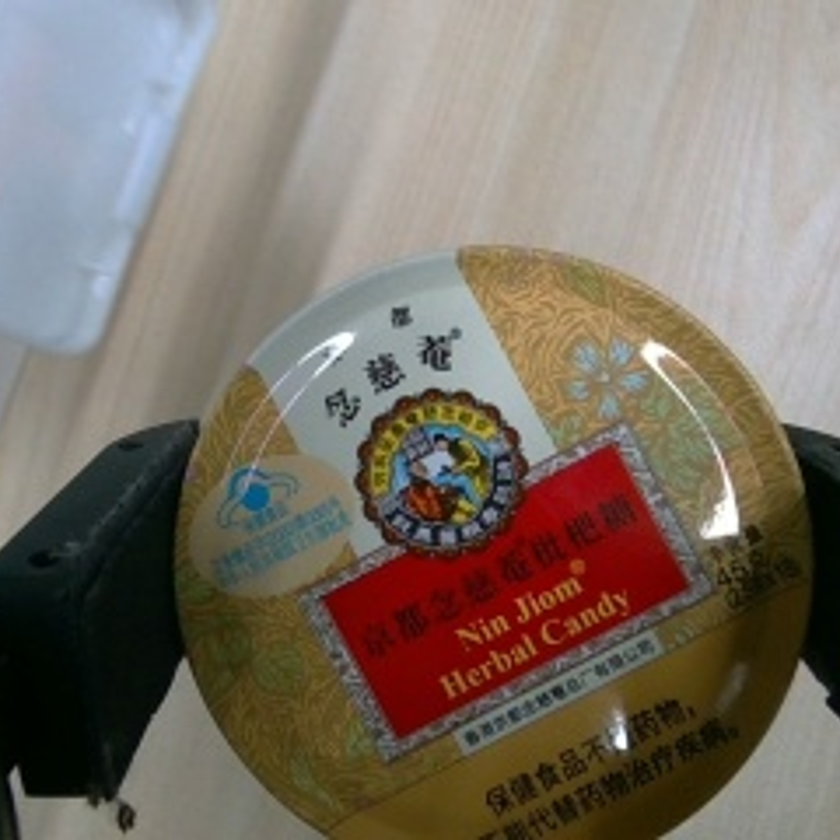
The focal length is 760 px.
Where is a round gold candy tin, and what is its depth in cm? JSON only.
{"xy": [495, 537], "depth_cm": 7.8}
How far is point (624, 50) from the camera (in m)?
0.184
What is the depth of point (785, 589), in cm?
7.9
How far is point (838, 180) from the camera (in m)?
0.181
